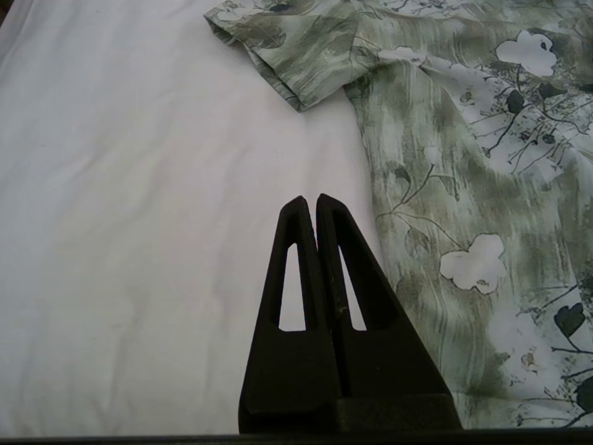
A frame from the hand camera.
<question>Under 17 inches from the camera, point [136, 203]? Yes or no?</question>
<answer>Yes.</answer>
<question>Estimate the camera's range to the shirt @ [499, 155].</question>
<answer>The depth is 12.1 inches.</answer>
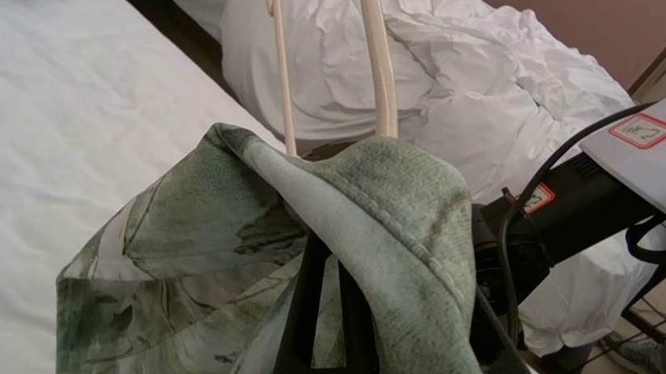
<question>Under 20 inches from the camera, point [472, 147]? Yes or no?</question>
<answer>No.</answer>
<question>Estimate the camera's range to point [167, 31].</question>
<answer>The depth is 60.8 inches.</answer>
